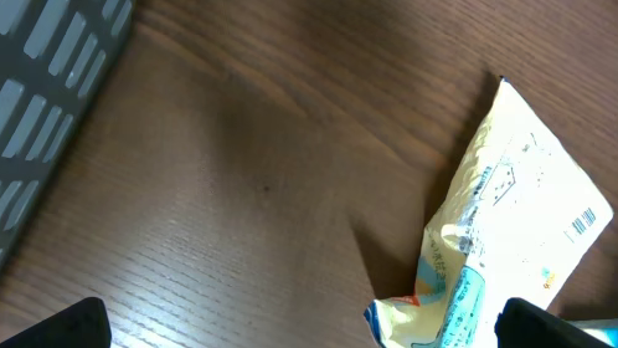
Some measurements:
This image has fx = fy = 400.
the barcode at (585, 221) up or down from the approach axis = Down.
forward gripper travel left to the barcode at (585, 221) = 15.6 cm.
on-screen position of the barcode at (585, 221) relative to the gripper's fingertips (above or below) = Above.
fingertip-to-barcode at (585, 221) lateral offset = 19.1 cm right.
